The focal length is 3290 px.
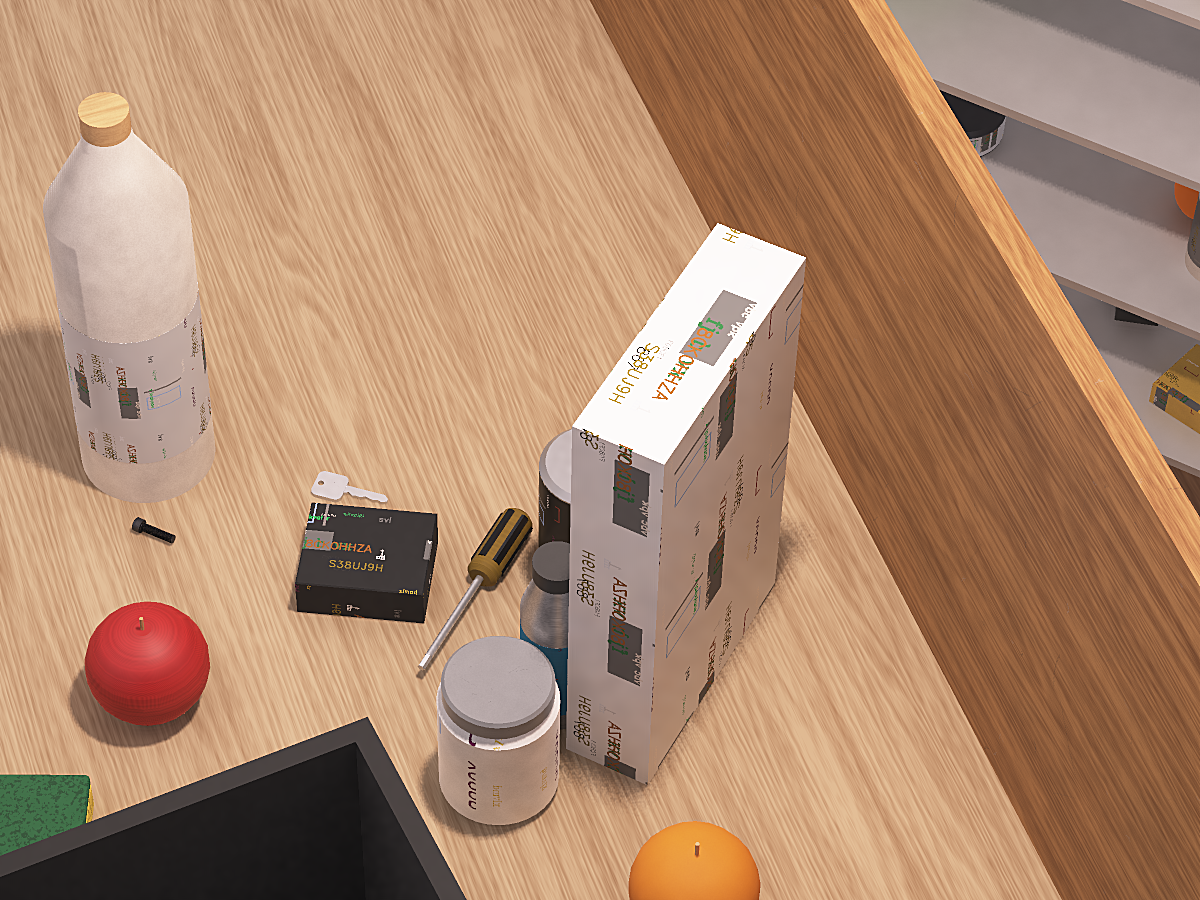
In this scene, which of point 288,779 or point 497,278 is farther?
point 497,278

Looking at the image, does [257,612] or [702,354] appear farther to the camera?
[257,612]

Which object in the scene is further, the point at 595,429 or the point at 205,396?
the point at 205,396

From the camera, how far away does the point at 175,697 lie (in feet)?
6.541

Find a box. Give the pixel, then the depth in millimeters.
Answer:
(679, 500), 1832 millimeters

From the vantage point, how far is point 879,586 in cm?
211.4

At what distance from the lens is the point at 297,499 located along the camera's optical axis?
7.059ft

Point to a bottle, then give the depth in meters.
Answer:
(129,310), 2.007 meters

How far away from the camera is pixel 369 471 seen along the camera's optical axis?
2168 millimetres

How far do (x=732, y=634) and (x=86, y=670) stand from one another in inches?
15.74

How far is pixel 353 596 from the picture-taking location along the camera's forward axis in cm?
207.3

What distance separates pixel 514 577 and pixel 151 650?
0.254 metres

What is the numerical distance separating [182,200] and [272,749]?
34.0 cm

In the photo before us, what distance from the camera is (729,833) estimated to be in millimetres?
1918

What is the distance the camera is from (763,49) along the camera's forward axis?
82.77 inches

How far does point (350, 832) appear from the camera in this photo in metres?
1.820

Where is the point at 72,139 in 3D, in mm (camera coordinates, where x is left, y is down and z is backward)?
(379, -223, -2364)

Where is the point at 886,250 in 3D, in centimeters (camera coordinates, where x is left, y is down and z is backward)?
(-17.2, -12.0, -197.3)

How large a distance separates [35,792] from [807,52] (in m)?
0.648
